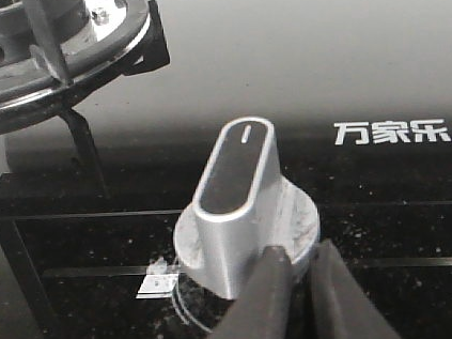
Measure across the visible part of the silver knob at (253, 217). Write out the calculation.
Actual size ~ 4.2 cm
Edges: (216, 295), (279, 164)
Size in the image = sqrt((279 - 216)**2 + (295 - 164)**2) = 145 px
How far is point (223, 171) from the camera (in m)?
0.14
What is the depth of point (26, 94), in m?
0.26
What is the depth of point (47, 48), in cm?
24.9
